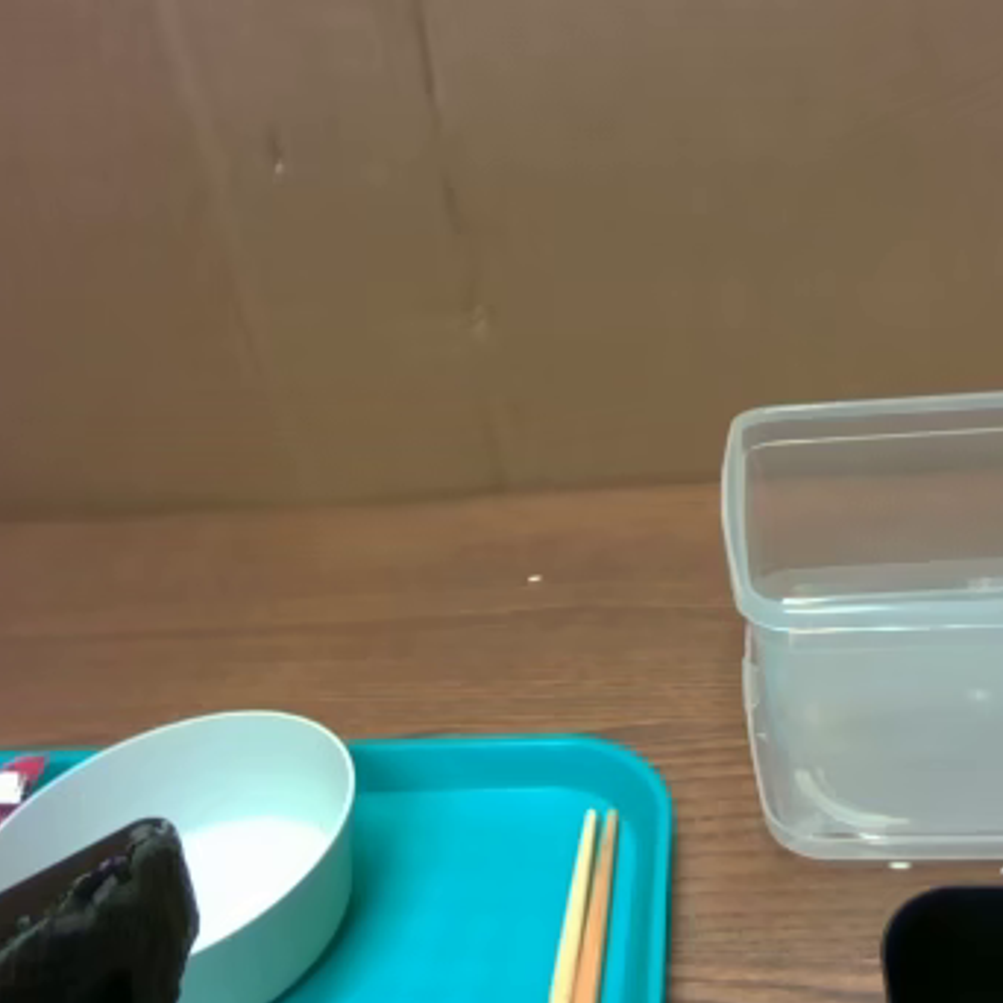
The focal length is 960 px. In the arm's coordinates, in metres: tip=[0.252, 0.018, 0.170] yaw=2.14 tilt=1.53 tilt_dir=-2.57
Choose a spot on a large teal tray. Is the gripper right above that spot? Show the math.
Large teal tray: at (429, 978)
Going straight down, the gripper lands: below the image
Error right in the image ≈ -0.086 m
Error up in the image ≈ 0.136 m
Image right, in the arm's axes = (cos(yaw), sin(yaw)) = (cos(2.14), sin(2.14)) = (-0.539, 0.842)
Image up, in the arm's axes = (-sin(yaw), cos(yaw)) = (-0.842, -0.539)
Move = error right × image right + error up × image up = -0.086 × (-0.539, 0.842) + 0.136 × (-0.842, -0.539) = (-0.068, -0.146) m
Target = tip + move = (0.252, 0.018) + (-0.068, -0.146) = (0.184, -0.128) m
Distance to move = √((-0.068)² + (-0.146)²) = 0.161 m
Lined up (within 0.02 m)? 0.161 ≥ 0.02, so no
